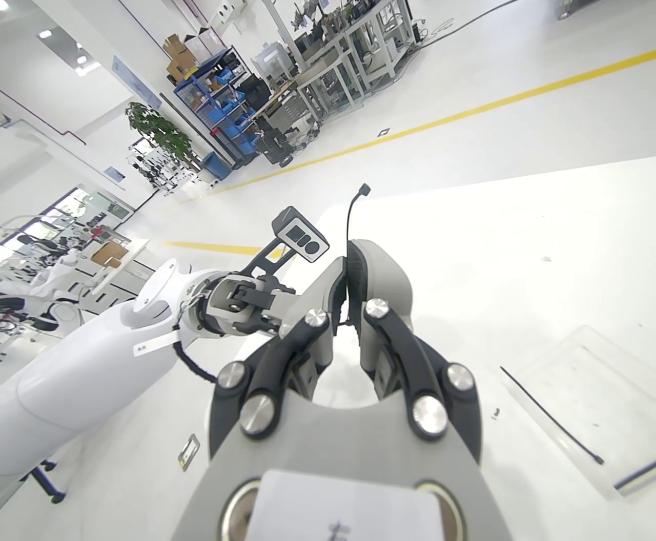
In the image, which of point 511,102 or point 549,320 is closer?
point 549,320

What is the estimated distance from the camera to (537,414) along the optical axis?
8.95 inches

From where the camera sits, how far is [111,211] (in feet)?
16.853

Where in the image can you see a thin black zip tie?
(348, 219)

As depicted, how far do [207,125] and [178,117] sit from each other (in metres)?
0.475

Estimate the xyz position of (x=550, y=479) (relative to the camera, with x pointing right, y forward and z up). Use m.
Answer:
(0.178, 0.199, -0.199)

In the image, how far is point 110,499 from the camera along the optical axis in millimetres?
1381

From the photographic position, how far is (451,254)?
0.391 meters

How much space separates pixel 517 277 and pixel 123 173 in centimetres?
739.3

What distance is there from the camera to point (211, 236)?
3240 millimetres

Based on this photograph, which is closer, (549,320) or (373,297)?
(373,297)

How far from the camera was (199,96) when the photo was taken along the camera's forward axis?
13.056ft

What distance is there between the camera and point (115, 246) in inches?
86.76

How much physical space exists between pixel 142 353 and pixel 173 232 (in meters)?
5.047

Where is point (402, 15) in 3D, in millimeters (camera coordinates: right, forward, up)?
(812, 3415, 3558)

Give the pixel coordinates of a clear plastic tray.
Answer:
[564, 358]

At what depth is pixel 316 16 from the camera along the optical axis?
3508 mm

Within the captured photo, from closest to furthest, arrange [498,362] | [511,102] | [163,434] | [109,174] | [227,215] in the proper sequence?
1. [498,362]
2. [163,434]
3. [511,102]
4. [227,215]
5. [109,174]

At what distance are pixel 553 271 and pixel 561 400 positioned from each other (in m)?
0.153
